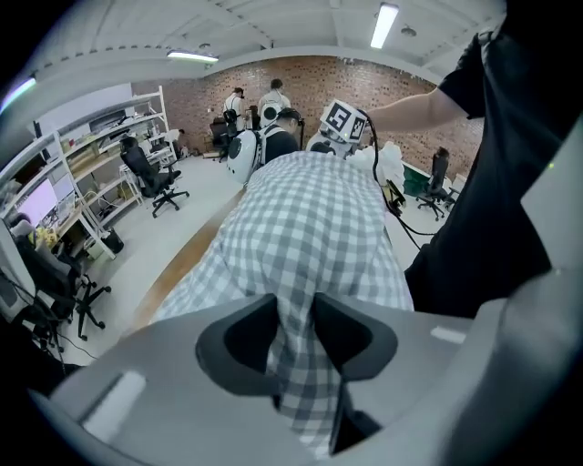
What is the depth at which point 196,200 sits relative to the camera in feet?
6.210

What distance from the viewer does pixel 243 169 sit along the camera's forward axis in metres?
0.991

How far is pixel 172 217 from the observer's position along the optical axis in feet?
5.144

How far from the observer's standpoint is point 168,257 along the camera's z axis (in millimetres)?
1162
